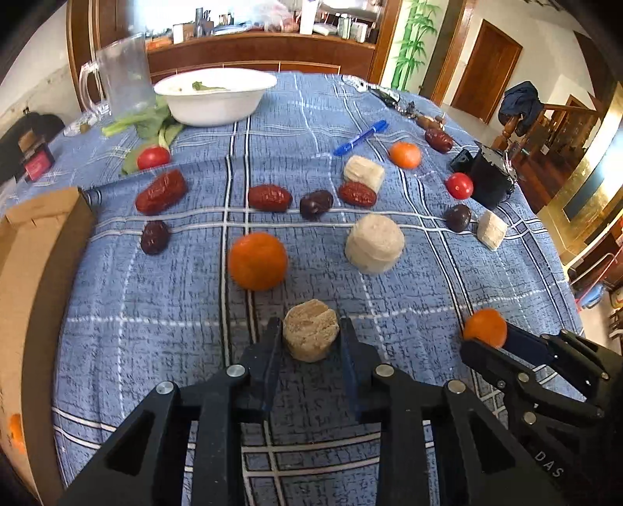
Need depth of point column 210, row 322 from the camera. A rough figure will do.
approx. 12cm
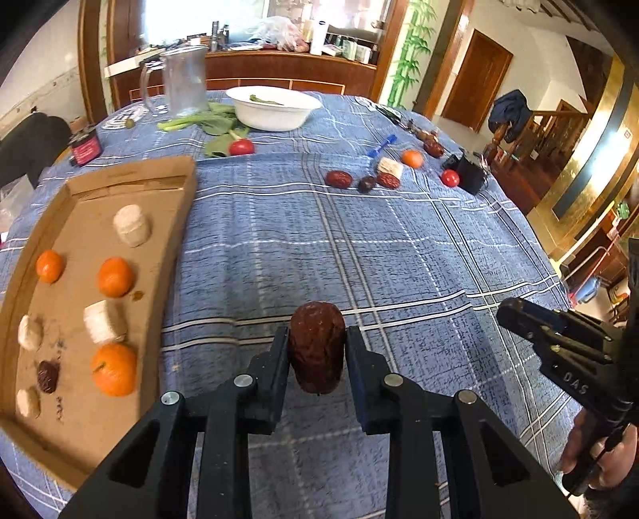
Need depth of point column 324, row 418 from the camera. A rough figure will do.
approx. 14cm
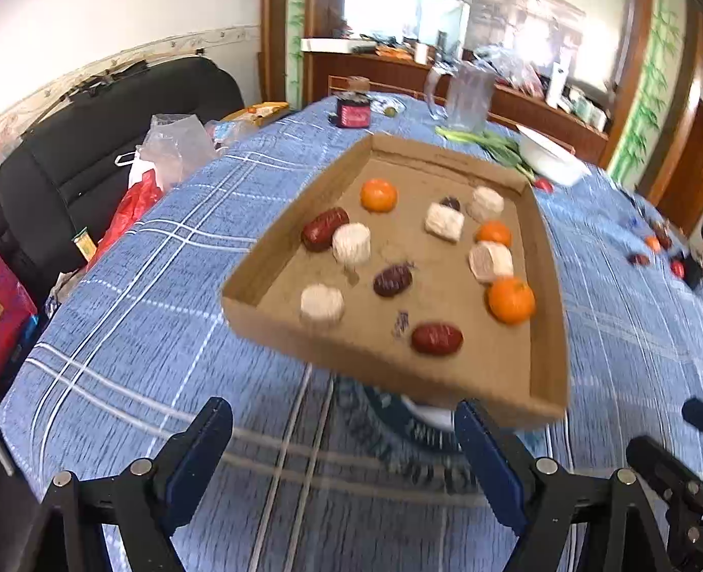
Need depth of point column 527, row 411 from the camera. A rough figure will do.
approx. 13cm
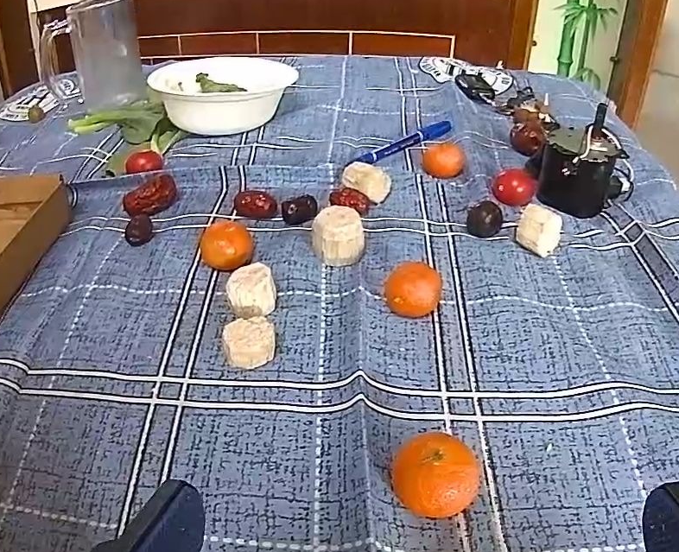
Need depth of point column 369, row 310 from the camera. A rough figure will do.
approx. 30cm
